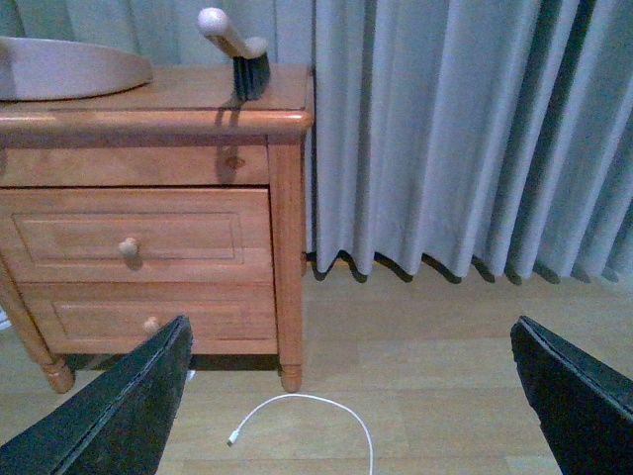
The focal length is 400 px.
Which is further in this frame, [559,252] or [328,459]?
[559,252]

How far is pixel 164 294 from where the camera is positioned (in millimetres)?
585

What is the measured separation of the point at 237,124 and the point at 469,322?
0.730 m

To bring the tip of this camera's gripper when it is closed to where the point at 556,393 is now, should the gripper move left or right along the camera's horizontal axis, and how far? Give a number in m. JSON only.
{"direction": "right", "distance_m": 0.044}

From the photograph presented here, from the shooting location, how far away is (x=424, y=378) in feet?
2.564

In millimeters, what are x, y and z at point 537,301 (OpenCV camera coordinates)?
(551, 148, 976)

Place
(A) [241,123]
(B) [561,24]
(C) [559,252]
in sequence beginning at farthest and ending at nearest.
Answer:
(C) [559,252] → (B) [561,24] → (A) [241,123]

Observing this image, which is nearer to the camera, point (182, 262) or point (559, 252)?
point (182, 262)

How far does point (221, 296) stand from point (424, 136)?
0.520 m

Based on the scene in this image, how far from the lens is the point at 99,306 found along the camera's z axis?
0.597m

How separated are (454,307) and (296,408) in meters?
0.475

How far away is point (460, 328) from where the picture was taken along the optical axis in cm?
90.7

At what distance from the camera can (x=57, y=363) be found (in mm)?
678

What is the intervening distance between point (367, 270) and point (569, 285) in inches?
21.28

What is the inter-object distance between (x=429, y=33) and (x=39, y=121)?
25.50 inches

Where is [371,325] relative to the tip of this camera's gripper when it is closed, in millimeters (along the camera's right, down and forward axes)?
(119, 170, 814)

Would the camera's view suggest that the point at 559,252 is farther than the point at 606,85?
Yes

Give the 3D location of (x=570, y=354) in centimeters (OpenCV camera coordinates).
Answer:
(5.4, 2.4, 8.2)

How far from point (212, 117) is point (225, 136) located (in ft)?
0.111

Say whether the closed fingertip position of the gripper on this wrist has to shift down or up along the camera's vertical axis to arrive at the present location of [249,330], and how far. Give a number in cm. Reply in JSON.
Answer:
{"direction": "down", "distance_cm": 11.8}

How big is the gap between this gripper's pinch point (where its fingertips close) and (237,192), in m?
0.425

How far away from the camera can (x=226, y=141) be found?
47.4 centimetres

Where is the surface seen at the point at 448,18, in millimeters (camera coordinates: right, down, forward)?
(239, -405, 707)

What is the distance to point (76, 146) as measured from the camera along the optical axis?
46.9cm

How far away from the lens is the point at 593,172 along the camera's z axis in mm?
812

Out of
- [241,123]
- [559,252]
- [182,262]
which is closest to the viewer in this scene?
[241,123]

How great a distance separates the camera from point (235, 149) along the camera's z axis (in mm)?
480
